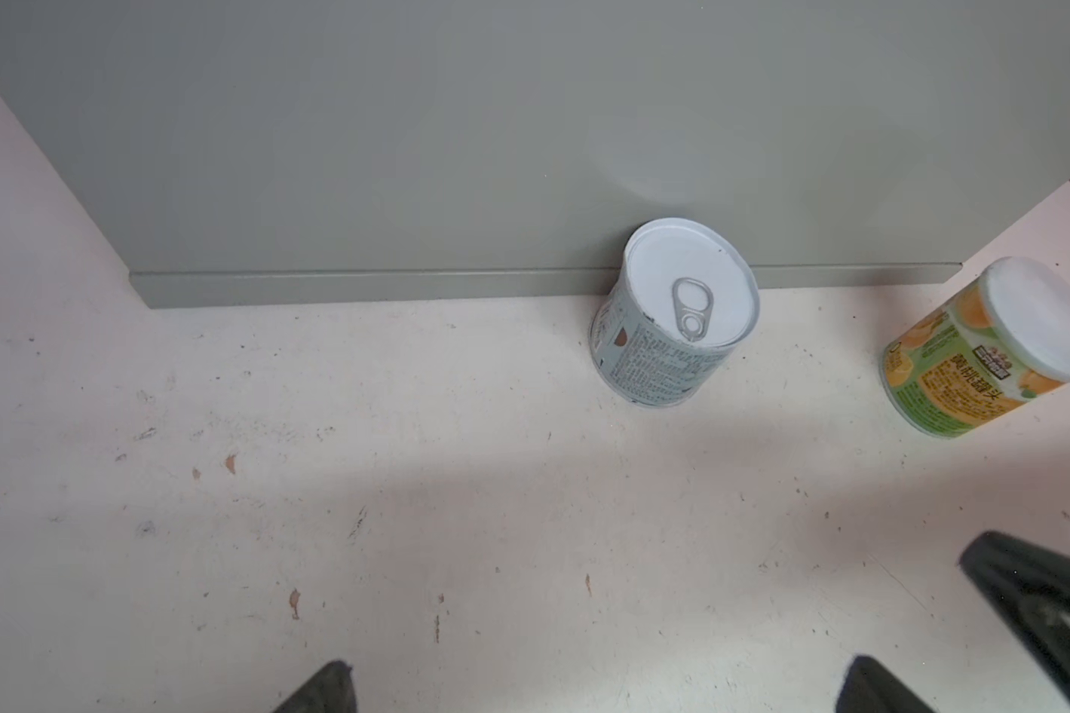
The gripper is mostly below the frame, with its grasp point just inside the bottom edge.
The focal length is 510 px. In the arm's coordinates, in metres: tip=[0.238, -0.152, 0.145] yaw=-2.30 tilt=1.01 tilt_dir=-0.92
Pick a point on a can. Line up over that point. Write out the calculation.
Can: at (682, 307)
Going straight down, the gripper lands at: (491, 708)
Gap right in the image ≈ 0.068 m
Gap up in the image ≈ 0.158 m
Image right, in the arm's axes = (cos(yaw), sin(yaw)) = (cos(-2.30), sin(-2.30)) = (-0.666, -0.746)
Image up, in the arm's axes = (-sin(yaw), cos(yaw)) = (0.746, -0.666)
Move = gap right × image right + gap up × image up = 0.068 × (-0.666, -0.746) + 0.158 × (0.746, -0.666) = (0.073, -0.156) m
Goal = tip + move = (0.238, -0.152) + (0.073, -0.156) = (0.311, -0.308) m
Length of the move = √(0.073² + (-0.156)²) = 0.172 m
Lined up to begin with (within 0.02 m)? 0.172 ≥ 0.02, so no
